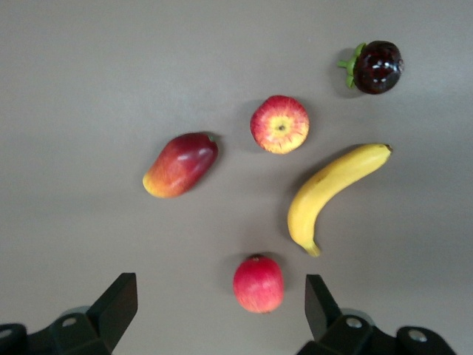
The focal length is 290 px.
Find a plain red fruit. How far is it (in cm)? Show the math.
Location: (259, 283)
Edge pixels: (232, 283), (284, 283)
Size in the image = 284 − 232 = 52 px
Real size ≈ 7.6 cm
Depth = focal length × real size / size in the image = 290 × 7.6 / 52 = 42.4 cm
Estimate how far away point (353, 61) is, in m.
0.347
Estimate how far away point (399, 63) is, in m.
0.329
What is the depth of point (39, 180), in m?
0.466
